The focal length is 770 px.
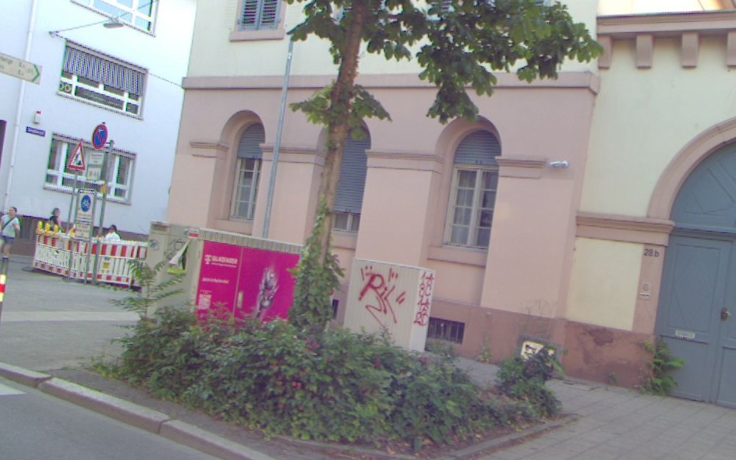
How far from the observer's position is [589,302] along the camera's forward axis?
11831 mm

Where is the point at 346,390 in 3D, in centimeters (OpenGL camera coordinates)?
(-18, -134, -665)

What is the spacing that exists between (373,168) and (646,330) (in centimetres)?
557

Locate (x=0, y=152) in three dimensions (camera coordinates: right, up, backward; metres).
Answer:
(-11.58, 2.33, -25.74)

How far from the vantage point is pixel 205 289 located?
871cm

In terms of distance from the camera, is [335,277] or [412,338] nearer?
[335,277]

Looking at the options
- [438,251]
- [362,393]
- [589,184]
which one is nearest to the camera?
[362,393]

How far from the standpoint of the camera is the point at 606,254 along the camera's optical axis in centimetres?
1178

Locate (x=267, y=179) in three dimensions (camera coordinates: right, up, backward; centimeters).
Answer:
(-197, 95, -1560)

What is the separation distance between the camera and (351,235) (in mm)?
14802

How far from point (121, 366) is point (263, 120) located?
8.34 m

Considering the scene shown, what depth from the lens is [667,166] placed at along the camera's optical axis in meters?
11.3

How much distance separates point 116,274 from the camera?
60.3 feet

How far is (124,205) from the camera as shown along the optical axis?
2931 centimetres

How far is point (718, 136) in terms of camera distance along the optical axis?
10997mm

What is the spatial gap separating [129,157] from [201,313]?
2238cm

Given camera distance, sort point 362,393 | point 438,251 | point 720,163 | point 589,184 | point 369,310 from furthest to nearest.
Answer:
point 438,251
point 589,184
point 720,163
point 369,310
point 362,393

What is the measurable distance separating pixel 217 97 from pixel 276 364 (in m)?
11.1

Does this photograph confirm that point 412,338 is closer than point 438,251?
Yes

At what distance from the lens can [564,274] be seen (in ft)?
38.6

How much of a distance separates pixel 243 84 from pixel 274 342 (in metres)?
10.4

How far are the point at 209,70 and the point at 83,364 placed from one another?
9781mm

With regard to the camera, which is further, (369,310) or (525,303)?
(525,303)
